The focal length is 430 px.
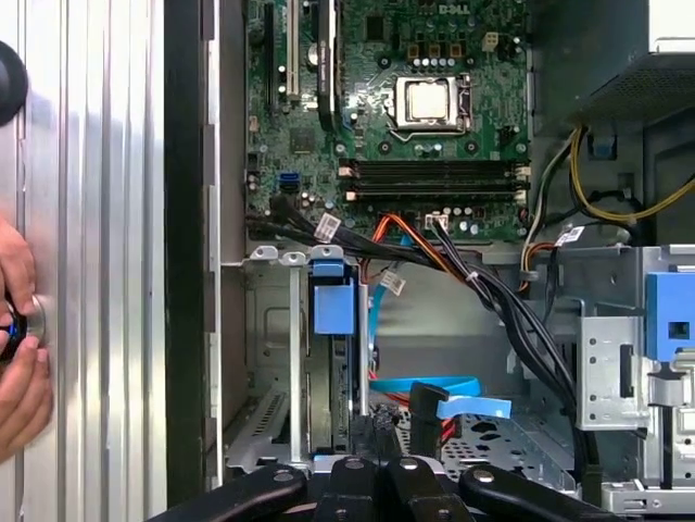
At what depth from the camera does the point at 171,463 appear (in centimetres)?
21.5

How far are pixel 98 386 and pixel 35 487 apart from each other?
10.8cm

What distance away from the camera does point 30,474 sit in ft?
1.28

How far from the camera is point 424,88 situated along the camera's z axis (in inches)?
14.45

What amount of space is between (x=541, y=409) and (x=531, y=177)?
0.20m

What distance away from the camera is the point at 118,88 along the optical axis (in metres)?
0.39

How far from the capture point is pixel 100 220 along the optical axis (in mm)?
393

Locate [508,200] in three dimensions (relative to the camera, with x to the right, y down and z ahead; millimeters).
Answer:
(139, -56, 369)

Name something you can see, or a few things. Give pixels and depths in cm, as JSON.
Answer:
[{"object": "dark disk", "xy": [323, 397], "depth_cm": 23.7}]

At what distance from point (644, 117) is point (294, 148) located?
282 mm

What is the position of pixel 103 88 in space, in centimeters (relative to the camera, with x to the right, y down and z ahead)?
(-22.5, -16.4, 39.2)

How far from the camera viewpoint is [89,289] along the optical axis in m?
0.39

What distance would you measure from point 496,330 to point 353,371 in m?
0.20

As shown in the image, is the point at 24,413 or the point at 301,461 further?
the point at 24,413

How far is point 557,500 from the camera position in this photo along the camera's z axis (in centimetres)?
10.0

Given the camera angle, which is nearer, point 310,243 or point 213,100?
point 213,100

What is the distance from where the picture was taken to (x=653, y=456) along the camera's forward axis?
22.8cm
